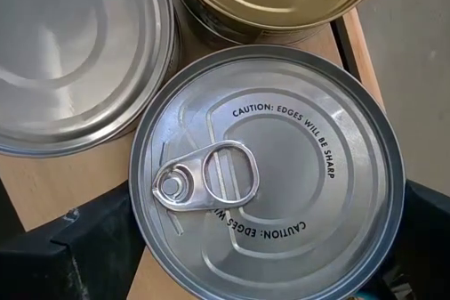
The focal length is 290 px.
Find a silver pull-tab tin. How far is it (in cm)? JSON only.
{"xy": [267, 170], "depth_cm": 8.9}
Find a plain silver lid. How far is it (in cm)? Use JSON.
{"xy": [59, 54], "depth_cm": 8.9}
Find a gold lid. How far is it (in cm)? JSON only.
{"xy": [271, 2], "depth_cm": 9.6}
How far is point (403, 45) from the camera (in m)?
1.07
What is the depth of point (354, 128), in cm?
9.1
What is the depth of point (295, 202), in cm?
8.8
